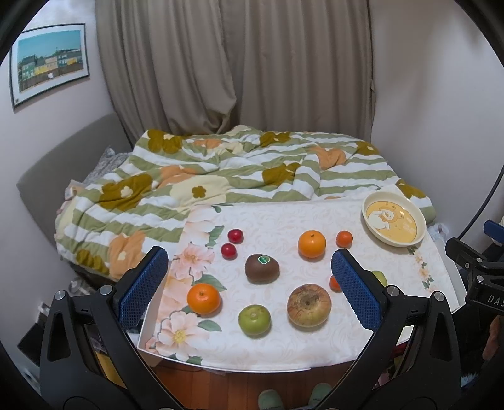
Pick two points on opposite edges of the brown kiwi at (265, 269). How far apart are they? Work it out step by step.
Physical size ≈ 6.4 cm
Opposite edges: (244, 269), (279, 269)
Size in the image = 279 − 244 = 35 px
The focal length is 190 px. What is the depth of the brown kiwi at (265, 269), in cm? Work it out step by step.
Depth = focal length × physical size / size in the image = 190 × 6.4 / 35 = 34.7 cm
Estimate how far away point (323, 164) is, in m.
0.981
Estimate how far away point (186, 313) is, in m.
0.294
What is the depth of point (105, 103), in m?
1.167
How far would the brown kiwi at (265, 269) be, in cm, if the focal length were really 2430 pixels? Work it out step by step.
Depth = focal length × physical size / size in the image = 2430 × 6.4 / 35 = 444.3 cm
